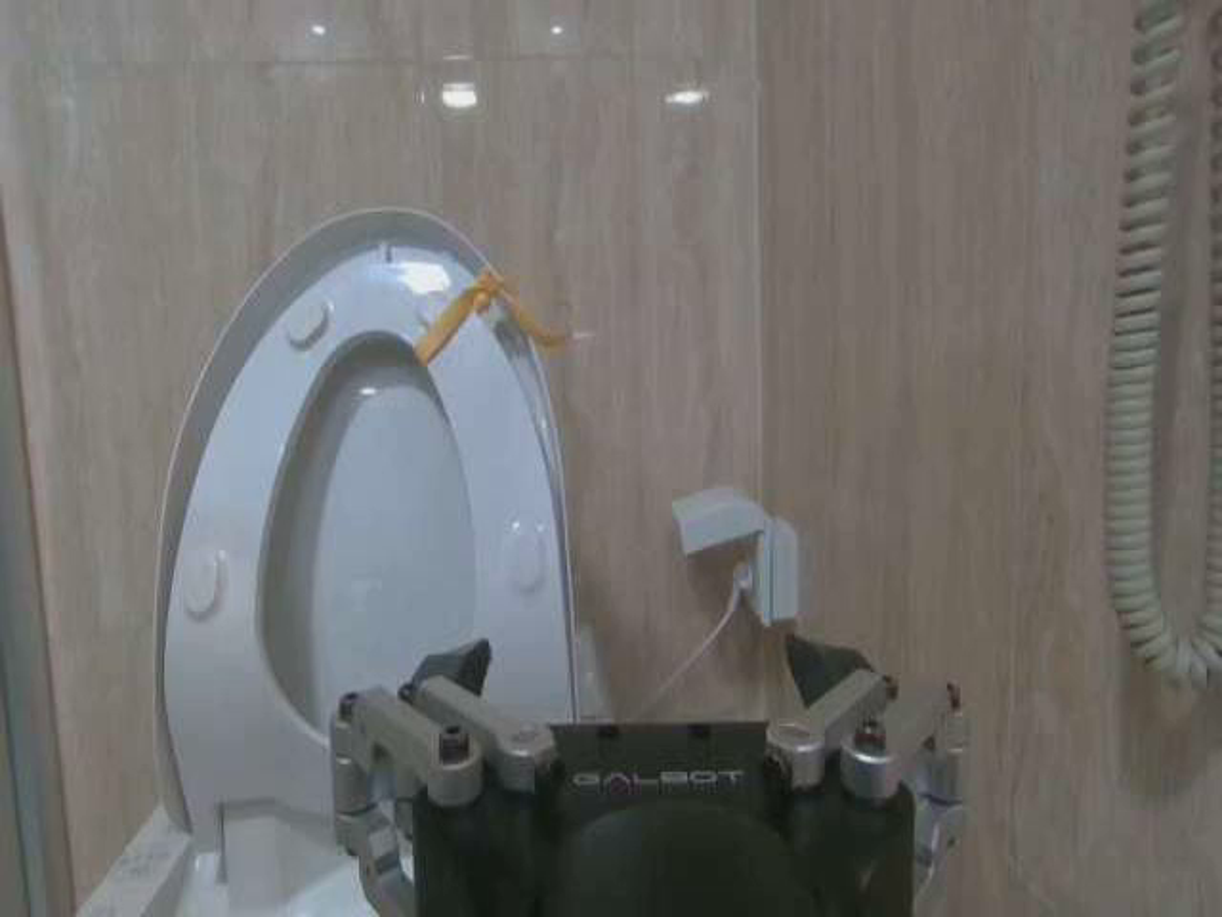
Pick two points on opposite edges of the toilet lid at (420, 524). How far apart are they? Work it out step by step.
Actual span ~ 36.1 cm
Edge pixels: (161, 533), (564, 520)
Span in the image = sqrt((564 - 161)**2 + (533 - 520)**2) = 403 px
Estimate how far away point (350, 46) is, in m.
0.837
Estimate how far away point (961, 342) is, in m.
0.463
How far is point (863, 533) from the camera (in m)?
0.625
